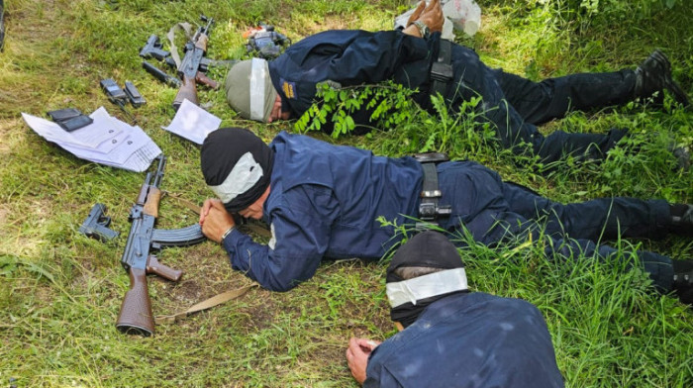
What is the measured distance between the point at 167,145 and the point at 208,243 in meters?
1.15

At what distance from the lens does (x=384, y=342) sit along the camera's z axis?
253 cm

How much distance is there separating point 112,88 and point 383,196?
2.86m

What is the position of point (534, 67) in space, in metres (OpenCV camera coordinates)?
(1.86, -1.25, 5.37)

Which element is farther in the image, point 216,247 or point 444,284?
point 216,247

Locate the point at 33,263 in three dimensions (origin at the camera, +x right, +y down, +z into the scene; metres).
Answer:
(-1.99, 0.44, 3.45)

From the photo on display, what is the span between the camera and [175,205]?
4.11 m

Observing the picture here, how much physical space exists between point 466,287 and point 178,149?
9.61ft

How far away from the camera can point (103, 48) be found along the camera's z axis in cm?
542

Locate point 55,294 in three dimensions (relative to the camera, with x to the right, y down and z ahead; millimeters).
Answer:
(-1807, 625, 3369)

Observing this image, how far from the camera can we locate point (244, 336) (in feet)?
10.8

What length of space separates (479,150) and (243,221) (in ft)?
6.33

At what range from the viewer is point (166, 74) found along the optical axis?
203 inches

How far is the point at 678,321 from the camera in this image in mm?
3117

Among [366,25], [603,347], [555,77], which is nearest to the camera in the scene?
[603,347]

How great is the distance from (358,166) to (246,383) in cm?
147

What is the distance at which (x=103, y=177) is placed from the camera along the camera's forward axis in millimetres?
4125

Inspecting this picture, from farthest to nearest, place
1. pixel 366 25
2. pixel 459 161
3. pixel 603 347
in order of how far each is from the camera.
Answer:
pixel 366 25 > pixel 459 161 > pixel 603 347

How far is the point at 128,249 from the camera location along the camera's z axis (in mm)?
3547

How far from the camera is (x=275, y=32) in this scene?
5.77m

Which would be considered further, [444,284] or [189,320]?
[189,320]

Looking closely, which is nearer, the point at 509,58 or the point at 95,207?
the point at 95,207

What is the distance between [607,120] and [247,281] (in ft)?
11.2
